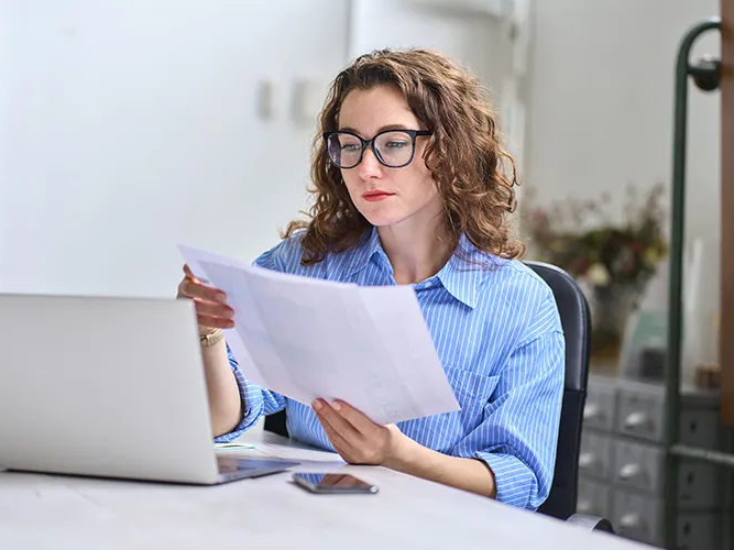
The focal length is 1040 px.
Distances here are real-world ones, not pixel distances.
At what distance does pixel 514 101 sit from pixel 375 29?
70cm

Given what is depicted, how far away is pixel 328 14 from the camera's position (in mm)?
3536

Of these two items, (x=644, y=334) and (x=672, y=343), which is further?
(x=644, y=334)

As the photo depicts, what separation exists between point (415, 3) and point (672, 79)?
925mm

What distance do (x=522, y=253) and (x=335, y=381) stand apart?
1.98ft

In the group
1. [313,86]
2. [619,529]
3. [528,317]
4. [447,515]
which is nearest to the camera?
[447,515]

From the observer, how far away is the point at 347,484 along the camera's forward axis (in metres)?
0.98

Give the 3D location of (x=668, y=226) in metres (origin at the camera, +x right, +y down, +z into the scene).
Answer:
(0.94, -0.15, 3.28)

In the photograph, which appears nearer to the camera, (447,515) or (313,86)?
(447,515)

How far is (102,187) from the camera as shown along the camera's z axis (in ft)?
10.5

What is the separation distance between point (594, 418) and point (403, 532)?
230 centimetres

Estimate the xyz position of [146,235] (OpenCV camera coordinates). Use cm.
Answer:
(-69, -12, 325)

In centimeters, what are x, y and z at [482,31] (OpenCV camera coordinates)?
(42, -89, 383)

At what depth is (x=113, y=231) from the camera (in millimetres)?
3213

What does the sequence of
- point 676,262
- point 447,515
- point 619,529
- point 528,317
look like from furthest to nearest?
point 619,529 > point 676,262 > point 528,317 > point 447,515

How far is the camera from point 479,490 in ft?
4.11

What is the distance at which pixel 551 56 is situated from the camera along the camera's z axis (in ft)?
12.9

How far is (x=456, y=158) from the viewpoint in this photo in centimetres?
147

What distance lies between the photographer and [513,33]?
3.91 meters

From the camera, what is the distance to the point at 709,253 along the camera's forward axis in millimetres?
2972

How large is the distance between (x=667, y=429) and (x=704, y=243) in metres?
0.89

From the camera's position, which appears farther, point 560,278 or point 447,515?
point 560,278

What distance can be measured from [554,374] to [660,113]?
222 cm
